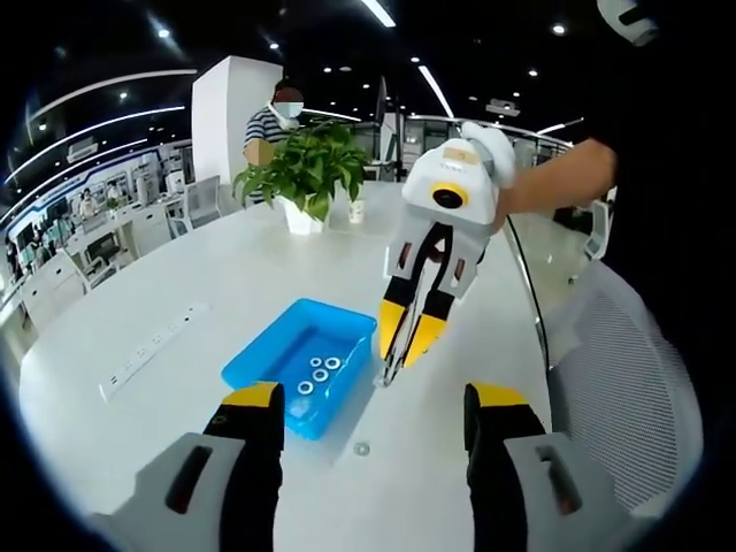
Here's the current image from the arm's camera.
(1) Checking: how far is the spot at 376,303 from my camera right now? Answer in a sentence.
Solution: The z-distance from the camera to the spot at 376,303 is 16.6 in.
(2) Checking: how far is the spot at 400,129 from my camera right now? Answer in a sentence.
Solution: The z-distance from the camera to the spot at 400,129 is 68.5 in.
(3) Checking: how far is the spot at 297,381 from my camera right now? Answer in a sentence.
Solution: The z-distance from the camera to the spot at 297,381 is 10.6 in.
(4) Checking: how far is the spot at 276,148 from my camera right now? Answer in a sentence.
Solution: The z-distance from the camera to the spot at 276,148 is 23.9 in.
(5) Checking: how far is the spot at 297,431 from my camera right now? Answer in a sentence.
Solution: The z-distance from the camera to the spot at 297,431 is 7.7 in.
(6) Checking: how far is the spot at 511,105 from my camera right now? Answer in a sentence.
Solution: The z-distance from the camera to the spot at 511,105 is 148.9 in.
